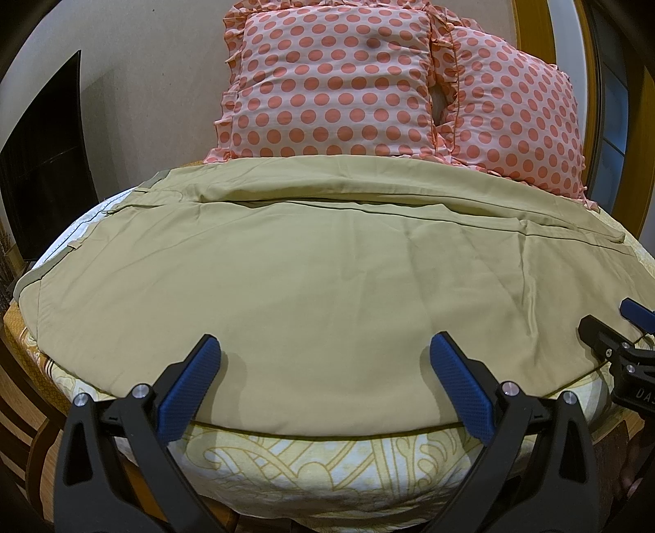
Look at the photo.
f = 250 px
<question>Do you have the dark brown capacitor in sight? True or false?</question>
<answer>false</answer>
